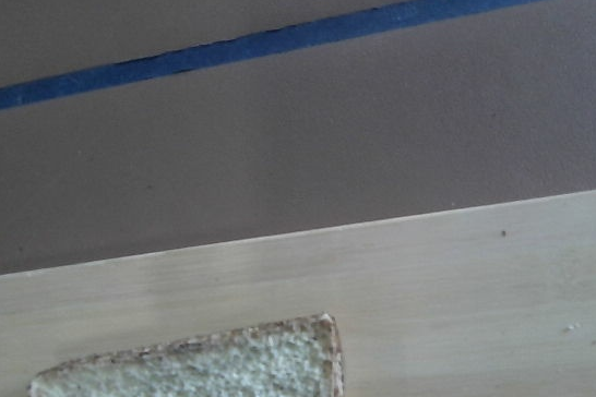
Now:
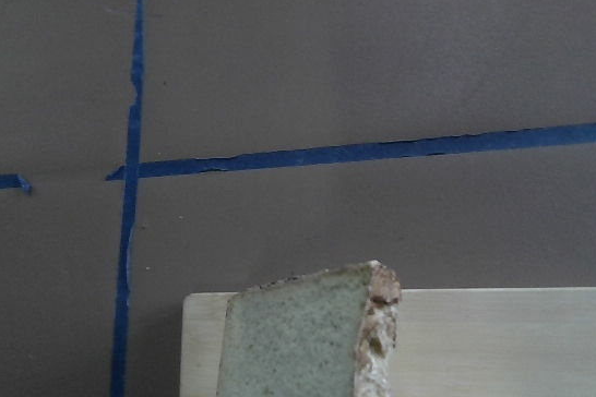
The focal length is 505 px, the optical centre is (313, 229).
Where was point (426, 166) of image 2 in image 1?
[173, 88]
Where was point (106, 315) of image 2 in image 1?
out of view
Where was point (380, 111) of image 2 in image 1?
[112, 22]
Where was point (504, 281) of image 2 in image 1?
[278, 228]
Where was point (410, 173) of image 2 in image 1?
[155, 101]
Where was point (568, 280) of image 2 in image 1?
[352, 217]
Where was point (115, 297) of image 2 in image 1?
out of view
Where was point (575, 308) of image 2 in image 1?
[352, 252]
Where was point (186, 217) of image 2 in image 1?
out of view
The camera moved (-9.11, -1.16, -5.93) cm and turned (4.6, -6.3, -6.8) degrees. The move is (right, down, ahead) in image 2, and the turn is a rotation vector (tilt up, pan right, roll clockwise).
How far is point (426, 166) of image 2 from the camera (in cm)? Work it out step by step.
Match in image 1: (173, 88)
Lens distortion: small
With the camera's turn undone = (173, 88) rotated by (-4.6, 6.3, 6.8) degrees = (248, 122)
Shift in x = 248 - 426 = -178 px
Pixels from centre = 248 - 313 = -65 px
Depth = (focal length * move right - pixels from centre * move ahead) / shift = (505 * (-9.11) - (-65) * (-5.93)) / (-178) = (-4600.55 - 385.45) / (-178) = -4986 / (-178) = 28.0 cm
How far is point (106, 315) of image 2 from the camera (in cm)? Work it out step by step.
Match in image 1: out of view, so can't triangulate
Estimated depth ~ 31.7 cm
